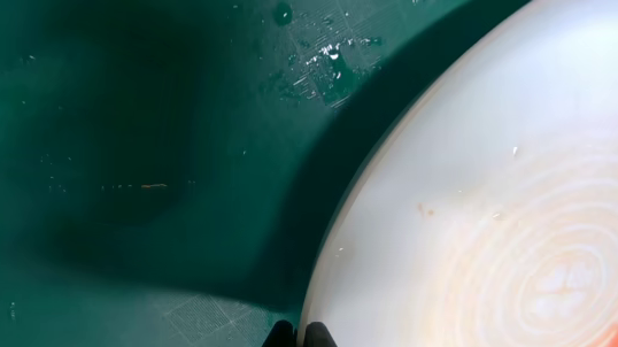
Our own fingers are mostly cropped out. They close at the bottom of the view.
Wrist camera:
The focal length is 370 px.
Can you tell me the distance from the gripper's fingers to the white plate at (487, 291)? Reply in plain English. The fingertips are 6.4 cm from the white plate.
